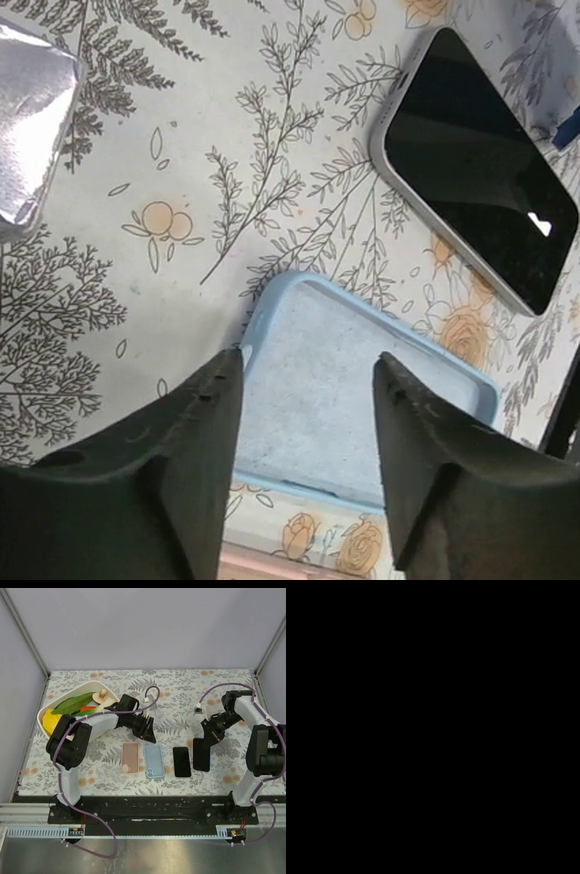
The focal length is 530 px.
depth of the point at x=162, y=557
(in cm) Answer in JSON.
=> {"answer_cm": 7.6}
How far does the camera sit from the blue case seen at x=311, y=328 (cm)? Answer in JSON.
=> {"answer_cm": 20.1}
Quick one: depth of the point at x=33, y=277 (cm)? Answer in JSON.
=> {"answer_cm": 14.6}
How far off is the point at x=290, y=21 from whoever took this picture (cm)? Answer in JSON.
=> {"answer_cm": 18.2}
Determine the distance from the point at x=290, y=21 to the point at x=33, y=277. (in cm) Answer in JSON.
=> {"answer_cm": 11.8}
Guess how far the point at x=248, y=235 is from the lens. (in cm) Answer in JSON.
=> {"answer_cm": 18.2}
Compute the norm of the vector from the point at x=493, y=329 to the blue case seen at x=311, y=328. (in cm) Answer in JSON.
=> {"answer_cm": 12.0}
Tell me how far into the scene the point at x=493, y=329 sits, measured from the camera. (in cm) Answer in JSON.
=> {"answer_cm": 27.1}
